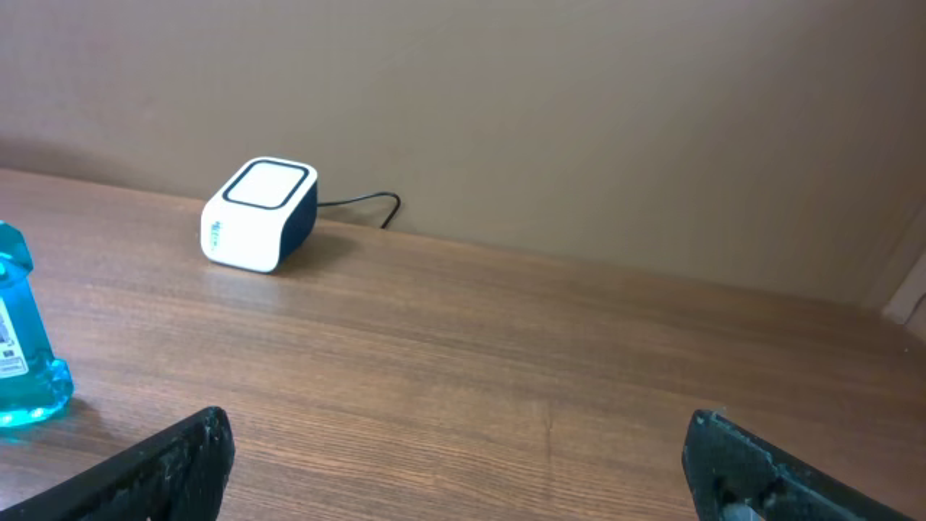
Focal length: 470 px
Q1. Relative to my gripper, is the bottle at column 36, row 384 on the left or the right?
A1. left

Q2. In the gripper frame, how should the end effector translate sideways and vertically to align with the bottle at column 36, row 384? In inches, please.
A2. 10.2 inches to the left, 4.6 inches down

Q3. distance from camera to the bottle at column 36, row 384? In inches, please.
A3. roughly 11.2 inches

